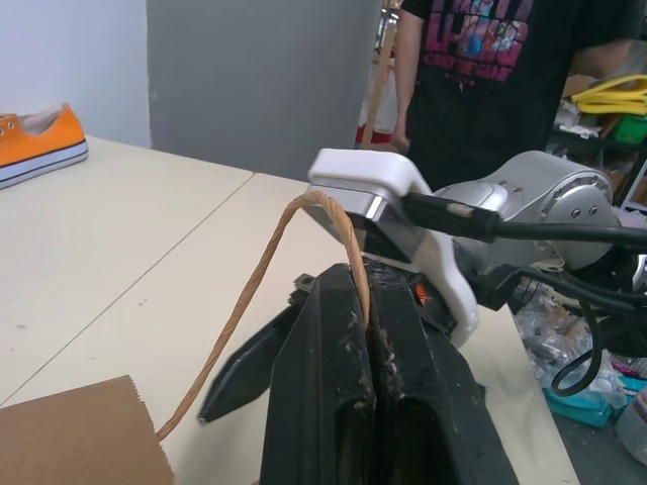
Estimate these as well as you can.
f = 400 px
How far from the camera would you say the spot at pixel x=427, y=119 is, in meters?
Estimated at 0.957 meters.
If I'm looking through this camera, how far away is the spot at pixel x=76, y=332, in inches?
Around 12.1 inches.
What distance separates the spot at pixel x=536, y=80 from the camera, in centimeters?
About 88.7 centimeters.
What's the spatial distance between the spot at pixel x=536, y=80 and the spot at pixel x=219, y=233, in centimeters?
Straight line: 81.1 centimeters.
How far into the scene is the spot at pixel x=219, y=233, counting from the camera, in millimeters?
It's 470 millimeters away.
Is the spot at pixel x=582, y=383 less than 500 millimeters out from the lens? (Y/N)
Y.
